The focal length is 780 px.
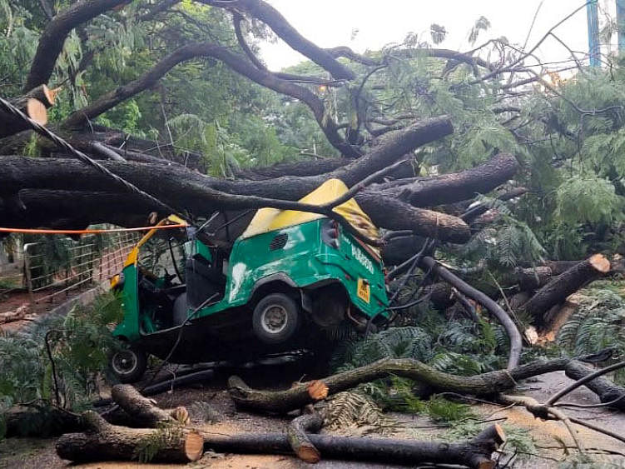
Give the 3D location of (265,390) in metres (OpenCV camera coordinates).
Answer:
(-0.42, 1.39, 6.96)

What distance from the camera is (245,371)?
757cm

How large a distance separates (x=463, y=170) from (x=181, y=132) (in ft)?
10.9

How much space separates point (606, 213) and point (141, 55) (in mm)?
7141

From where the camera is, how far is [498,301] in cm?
851

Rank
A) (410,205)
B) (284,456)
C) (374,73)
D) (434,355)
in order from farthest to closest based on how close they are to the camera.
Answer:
(374,73), (410,205), (434,355), (284,456)

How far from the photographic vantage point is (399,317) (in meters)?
8.03

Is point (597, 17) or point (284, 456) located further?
point (597, 17)

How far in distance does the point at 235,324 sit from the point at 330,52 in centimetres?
492

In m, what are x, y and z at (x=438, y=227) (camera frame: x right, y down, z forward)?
(1.32, -0.08, 8.07)

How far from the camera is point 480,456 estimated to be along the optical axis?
389cm

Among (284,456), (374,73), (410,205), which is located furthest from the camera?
(374,73)

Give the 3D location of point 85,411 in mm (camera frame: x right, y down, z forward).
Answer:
(-1472, 1149, 5072)

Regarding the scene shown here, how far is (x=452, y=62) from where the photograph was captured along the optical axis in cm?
1043

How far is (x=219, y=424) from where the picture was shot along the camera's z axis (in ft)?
18.5

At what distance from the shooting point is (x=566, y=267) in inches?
379

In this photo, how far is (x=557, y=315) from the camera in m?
8.55

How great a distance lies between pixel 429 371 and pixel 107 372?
11.0 feet

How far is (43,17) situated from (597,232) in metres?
8.19

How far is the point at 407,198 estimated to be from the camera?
329 inches

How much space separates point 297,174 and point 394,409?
15.4 ft

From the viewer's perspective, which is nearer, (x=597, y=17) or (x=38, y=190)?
(x=38, y=190)
